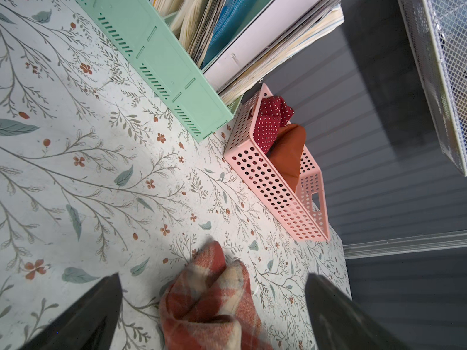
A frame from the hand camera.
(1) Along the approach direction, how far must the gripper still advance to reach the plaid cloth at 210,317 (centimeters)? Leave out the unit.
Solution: 6.7
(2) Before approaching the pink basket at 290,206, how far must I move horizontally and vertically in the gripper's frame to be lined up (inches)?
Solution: right 7.1; down 6.8
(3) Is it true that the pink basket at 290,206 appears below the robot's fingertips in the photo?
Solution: no
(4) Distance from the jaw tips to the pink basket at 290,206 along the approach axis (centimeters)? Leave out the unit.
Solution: 30.2
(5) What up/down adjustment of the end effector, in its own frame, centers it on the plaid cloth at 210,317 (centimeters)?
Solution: down 14.7
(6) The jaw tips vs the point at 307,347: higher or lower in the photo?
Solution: higher
